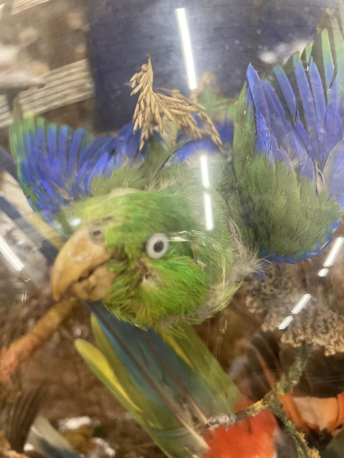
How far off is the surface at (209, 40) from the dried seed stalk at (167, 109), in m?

Approximately 0.038 m.

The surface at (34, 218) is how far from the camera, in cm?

17.1 cm or so.

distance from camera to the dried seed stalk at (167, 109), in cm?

Somewhere near 17.3 cm.

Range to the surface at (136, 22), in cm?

It's about 18.7 cm away.

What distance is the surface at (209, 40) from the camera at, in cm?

It's 18.4 cm away.

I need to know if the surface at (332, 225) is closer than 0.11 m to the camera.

No

